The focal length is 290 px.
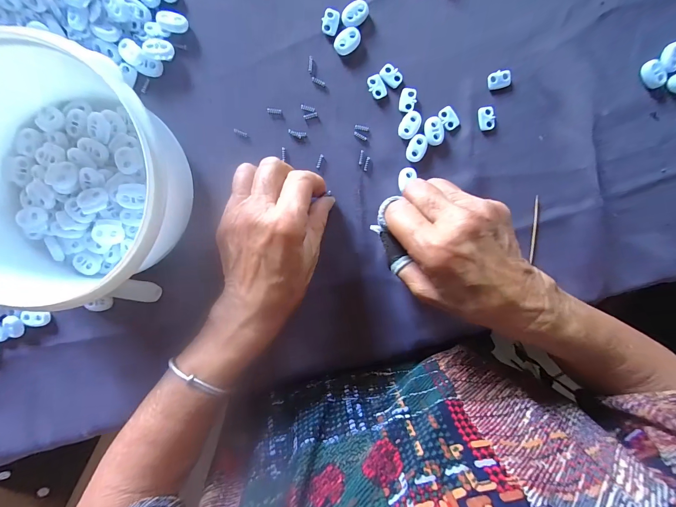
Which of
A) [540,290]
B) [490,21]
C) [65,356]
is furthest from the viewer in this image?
[65,356]

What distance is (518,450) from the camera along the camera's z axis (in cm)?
18.4

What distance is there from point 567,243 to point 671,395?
126mm

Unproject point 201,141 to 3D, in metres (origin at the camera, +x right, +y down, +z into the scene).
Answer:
(-0.114, -0.094, 0.245)

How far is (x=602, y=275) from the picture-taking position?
0.268 meters

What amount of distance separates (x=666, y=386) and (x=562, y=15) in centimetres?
29.9

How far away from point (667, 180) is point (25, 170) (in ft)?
1.756

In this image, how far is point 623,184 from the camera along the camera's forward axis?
0.833ft

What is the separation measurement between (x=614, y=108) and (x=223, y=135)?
1.074 feet

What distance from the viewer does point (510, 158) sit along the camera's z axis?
9.86 inches

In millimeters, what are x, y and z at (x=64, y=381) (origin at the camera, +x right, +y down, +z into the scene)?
(-248, 116, 266)

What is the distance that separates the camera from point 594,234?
0.858 feet

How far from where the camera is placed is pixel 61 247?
0.238 meters

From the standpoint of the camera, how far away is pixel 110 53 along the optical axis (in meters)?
0.230

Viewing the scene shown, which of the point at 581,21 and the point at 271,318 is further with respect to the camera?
the point at 581,21

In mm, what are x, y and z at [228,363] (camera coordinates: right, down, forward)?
(-75, 75, 202)

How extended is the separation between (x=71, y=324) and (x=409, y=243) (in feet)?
0.983

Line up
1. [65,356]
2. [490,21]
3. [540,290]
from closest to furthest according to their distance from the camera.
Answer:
1. [540,290]
2. [490,21]
3. [65,356]

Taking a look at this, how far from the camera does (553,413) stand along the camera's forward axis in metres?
0.234

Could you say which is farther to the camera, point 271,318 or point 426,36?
point 426,36

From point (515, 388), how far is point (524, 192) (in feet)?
0.533

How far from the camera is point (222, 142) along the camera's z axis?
0.247 meters
